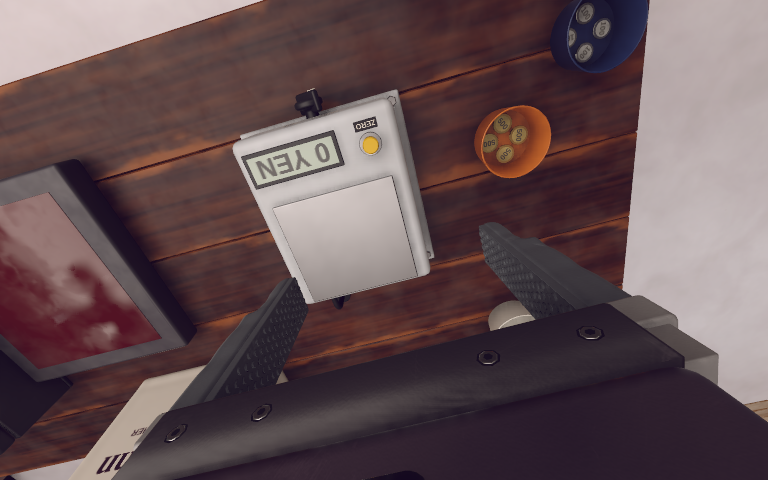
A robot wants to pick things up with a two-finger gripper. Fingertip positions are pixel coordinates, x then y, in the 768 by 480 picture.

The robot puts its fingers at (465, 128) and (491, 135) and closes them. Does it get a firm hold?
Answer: Yes

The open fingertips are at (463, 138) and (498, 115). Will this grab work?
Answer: No

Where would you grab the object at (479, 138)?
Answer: [[461, 125], [499, 129]]

